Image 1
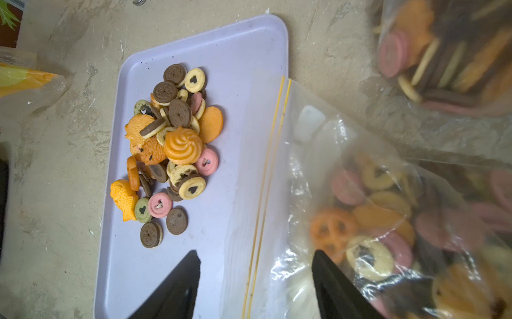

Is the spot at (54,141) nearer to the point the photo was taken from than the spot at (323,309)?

No.

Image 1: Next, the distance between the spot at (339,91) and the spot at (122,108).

About 315 millimeters.

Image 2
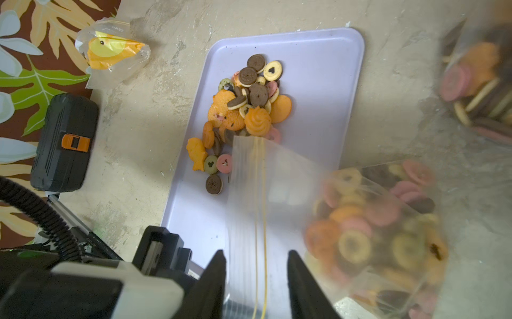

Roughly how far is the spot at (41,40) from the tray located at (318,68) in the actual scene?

About 741 millimeters.

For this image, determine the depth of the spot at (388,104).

About 221 millimeters.

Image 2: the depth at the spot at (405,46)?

About 223 millimeters.

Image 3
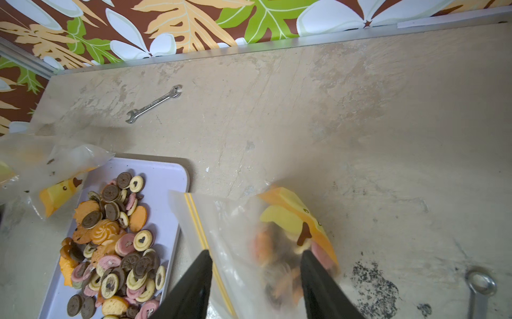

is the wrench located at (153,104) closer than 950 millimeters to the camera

Yes.

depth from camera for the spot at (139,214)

About 324 millimeters.

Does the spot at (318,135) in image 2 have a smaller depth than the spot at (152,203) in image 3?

Yes.

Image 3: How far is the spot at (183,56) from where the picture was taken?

About 429 millimeters.

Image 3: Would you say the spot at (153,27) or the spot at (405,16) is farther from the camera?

The spot at (153,27).

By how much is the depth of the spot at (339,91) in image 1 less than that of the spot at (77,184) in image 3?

192 millimeters.

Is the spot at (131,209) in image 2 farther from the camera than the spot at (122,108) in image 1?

Yes.

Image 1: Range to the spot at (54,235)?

About 324 millimeters.

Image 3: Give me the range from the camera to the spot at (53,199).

About 315 millimeters.

